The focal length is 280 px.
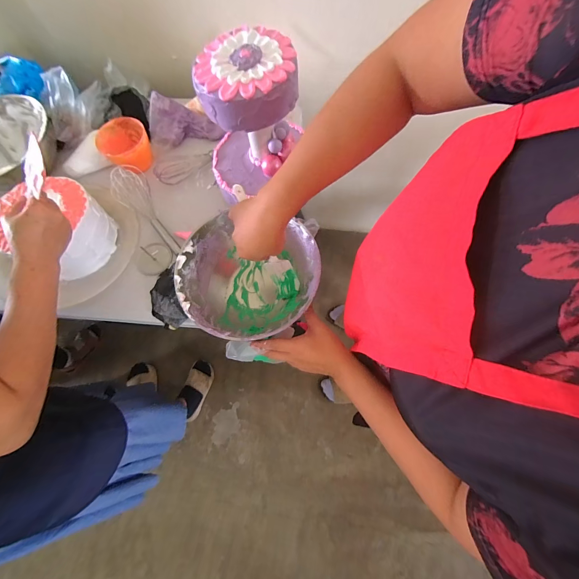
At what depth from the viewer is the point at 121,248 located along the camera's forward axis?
0.608m

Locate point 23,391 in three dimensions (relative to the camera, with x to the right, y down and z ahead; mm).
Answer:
(-303, 116, 322)

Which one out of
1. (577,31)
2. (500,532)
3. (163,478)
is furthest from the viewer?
(163,478)

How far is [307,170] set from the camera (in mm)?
318

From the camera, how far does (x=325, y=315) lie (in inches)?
51.21

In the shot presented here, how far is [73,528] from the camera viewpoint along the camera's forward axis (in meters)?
0.580

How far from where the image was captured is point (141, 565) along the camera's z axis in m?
1.049

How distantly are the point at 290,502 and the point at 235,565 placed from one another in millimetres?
263

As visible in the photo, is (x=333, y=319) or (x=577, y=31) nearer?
(x=577, y=31)

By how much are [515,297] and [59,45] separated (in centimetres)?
118.2

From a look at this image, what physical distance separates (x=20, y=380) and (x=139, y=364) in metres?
1.016

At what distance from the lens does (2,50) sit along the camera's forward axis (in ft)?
2.381

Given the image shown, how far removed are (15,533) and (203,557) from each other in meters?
0.852

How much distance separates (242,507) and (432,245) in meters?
1.205

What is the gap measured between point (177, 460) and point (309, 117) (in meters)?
1.283

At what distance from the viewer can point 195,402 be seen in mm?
1125

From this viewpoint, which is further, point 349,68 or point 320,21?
point 349,68

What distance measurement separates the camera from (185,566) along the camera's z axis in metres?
1.043

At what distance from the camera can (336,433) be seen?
116.2 cm

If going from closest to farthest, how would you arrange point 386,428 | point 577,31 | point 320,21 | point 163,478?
point 577,31 < point 386,428 < point 320,21 < point 163,478

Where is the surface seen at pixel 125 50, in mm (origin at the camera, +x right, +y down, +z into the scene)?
(-477, -698, 811)

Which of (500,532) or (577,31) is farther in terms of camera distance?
(500,532)

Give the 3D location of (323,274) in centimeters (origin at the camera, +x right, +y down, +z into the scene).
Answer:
(15.2, -7.2, 126.2)
